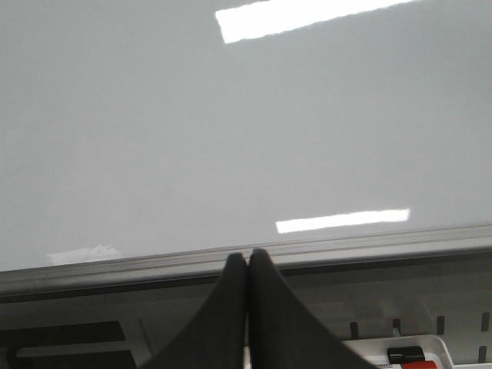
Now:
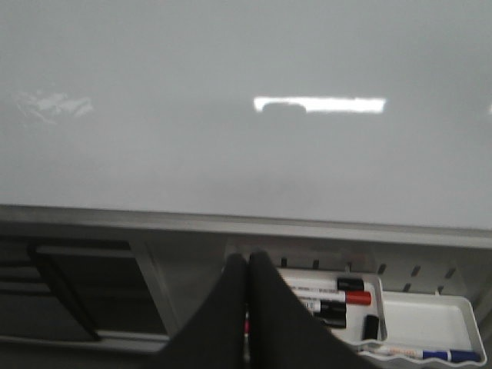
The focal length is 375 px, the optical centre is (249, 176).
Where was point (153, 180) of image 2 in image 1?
[140, 219]
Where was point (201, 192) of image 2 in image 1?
[194, 225]
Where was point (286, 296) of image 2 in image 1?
on the gripper
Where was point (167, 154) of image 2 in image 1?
[155, 187]
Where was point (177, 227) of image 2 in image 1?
[168, 272]
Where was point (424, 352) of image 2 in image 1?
out of view
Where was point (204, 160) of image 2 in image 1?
[195, 187]
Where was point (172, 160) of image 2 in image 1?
[160, 193]
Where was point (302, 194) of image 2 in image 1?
[311, 210]
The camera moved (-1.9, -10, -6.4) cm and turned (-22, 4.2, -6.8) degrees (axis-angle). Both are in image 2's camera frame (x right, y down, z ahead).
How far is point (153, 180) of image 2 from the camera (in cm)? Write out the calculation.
In image 1: (140, 219)
Lens distortion: small
With the camera's turn undone = (140, 219) rotated by (22, -4.2, 6.8) degrees = (109, 56)
Shift in y = 56 - 180 = -124 px
Pixels from centre = 56 - 176 = -120 px
Depth = (focal length × move down - pixels from centre × move ahead) / shift = (375 × (-10) - (-120) × (-6.4)) / (-124) = (-3750 - 768) / (-124) = -4518 / (-124) = 36.4 cm
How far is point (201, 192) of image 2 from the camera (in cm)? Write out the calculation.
In image 1: (194, 225)
Lens distortion: small
With the camera's turn undone = (194, 225) rotated by (22, -4.2, 6.8) degrees = (167, 70)
Shift in y = 70 - 192 = -122 px
Pixels from centre = 70 - 176 = -106 px
Depth = (focal length × move down - pixels from centre × move ahead) / shift = (375 × (-10) - (-106) × (-6.4)) / (-122) = (-3750 - 678.4) / (-122) = -4428.4 / (-122) = 36.3 cm
